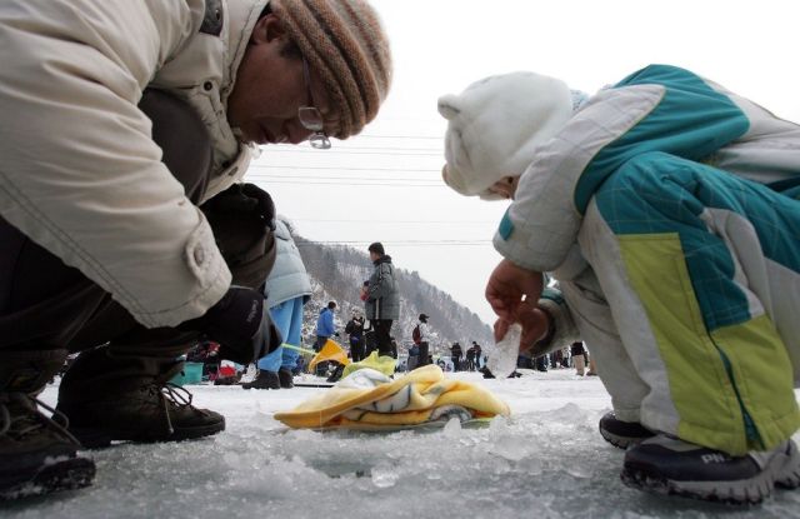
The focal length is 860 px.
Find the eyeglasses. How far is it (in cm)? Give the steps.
Position in the image: (313, 115)
Endpoints: (303, 56), (319, 149)
Size in pixels = sqrt((319 - 303)^2 + (149 - 56)^2) = 94 px
Real size ≈ 15.8 cm
Depth = focal length * real size / size in pixels = 860 * 15.8 / 94 = 144.6 cm
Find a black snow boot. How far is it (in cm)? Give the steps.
Position in the image: (130, 400)
Endpoints: (60, 387), (224, 420)
Size in pixels = sqrt((224 - 60)^2 + (420 - 387)^2) = 167 px
Real size ≈ 29.8 cm
Depth = focal length * real size / size in pixels = 860 * 29.8 / 167 = 153.5 cm
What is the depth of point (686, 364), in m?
1.12
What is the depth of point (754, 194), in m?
1.17
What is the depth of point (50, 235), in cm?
101.5
